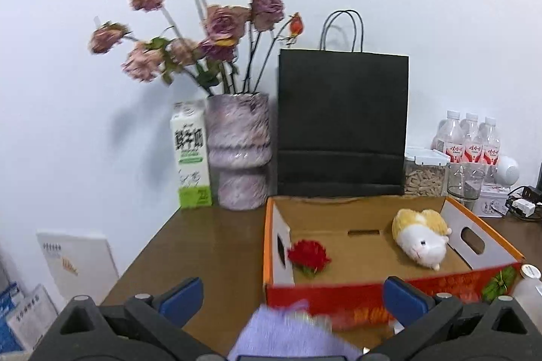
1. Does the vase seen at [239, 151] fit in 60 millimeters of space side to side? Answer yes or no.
No
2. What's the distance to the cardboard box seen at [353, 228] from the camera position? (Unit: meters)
0.493 meters
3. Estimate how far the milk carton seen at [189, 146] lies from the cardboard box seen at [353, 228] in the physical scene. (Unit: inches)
14.6 inches
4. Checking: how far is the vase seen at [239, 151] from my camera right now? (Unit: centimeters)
53.2 centimeters
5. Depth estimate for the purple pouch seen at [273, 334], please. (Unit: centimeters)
22.0 centimeters
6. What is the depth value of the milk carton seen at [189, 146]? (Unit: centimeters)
55.7 centimeters
